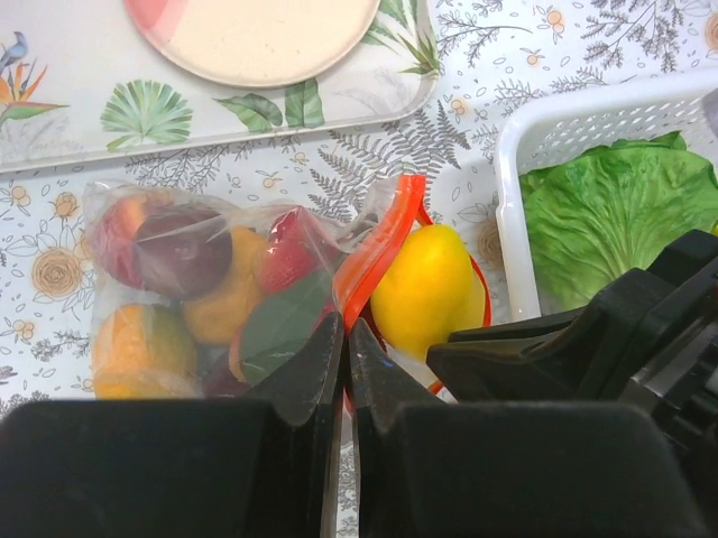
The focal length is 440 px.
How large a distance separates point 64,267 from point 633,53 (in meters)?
0.516

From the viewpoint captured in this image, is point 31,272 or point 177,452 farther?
point 31,272

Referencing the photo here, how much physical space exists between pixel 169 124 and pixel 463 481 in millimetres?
381

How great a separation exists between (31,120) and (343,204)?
0.844 ft

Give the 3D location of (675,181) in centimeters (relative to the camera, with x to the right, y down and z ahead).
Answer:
(19.7, -5.6, 26.3)

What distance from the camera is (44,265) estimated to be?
0.352m

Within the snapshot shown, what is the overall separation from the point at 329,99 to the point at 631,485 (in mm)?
368

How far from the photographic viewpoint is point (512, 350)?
0.159 meters

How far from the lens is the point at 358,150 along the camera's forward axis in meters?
0.367

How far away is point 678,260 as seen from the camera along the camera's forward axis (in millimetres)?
128

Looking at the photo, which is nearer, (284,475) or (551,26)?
(284,475)

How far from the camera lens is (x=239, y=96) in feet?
1.163

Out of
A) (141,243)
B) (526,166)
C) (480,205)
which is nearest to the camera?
(141,243)

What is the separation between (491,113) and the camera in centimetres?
37.3

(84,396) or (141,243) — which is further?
(84,396)

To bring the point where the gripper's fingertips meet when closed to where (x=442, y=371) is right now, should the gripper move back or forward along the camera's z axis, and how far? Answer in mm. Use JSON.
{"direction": "forward", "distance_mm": 55}

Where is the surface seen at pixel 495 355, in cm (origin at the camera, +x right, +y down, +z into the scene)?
(5.4, 3.1, 16.4)

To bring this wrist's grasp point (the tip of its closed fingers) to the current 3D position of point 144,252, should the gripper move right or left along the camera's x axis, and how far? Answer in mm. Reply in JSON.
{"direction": "left", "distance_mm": 131}

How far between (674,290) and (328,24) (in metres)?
0.330

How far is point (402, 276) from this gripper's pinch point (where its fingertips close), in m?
0.068

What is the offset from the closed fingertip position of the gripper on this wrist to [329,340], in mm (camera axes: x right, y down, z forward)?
(-4, 0, -34)

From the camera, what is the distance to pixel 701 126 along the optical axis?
1.054 ft

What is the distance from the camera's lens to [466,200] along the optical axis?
372 mm

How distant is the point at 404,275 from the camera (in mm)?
210

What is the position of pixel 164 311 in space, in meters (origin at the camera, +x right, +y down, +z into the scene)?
(-0.118, 0.024, 0.278)

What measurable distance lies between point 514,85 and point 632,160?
0.468 feet

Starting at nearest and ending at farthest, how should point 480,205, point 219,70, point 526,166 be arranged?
1. point 526,166
2. point 219,70
3. point 480,205
